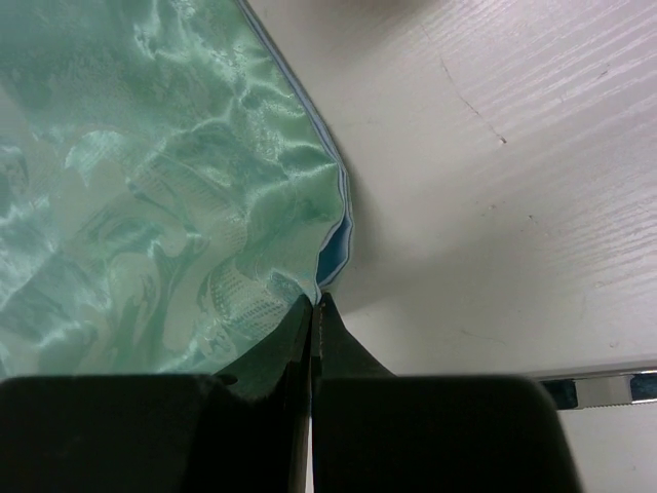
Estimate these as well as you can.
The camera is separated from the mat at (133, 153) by 22 centimetres.
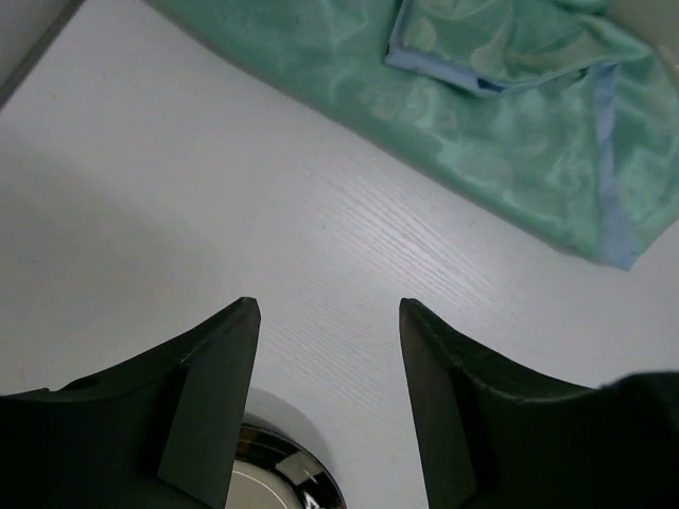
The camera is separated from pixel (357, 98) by 28 centimetres.
